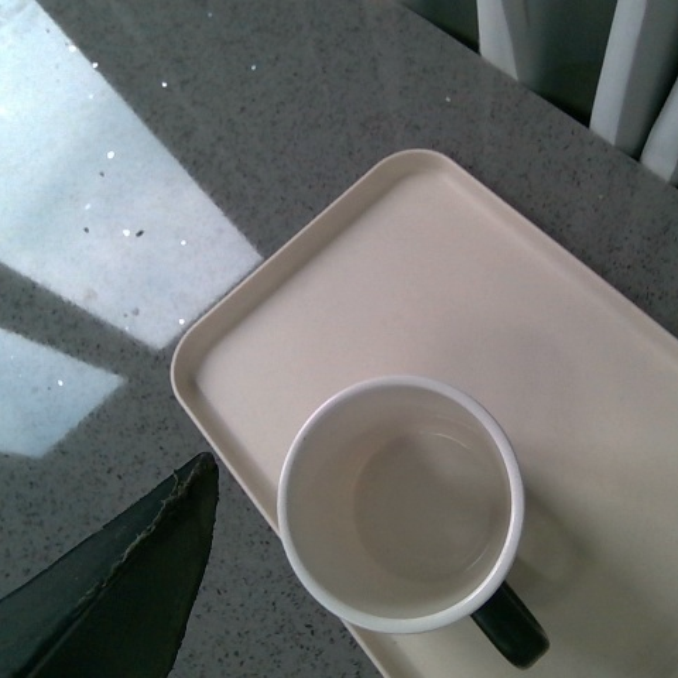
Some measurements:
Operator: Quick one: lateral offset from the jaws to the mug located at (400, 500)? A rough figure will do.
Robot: left 0.01 m
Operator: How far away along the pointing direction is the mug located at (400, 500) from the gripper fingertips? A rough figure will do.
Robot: 0.14 m
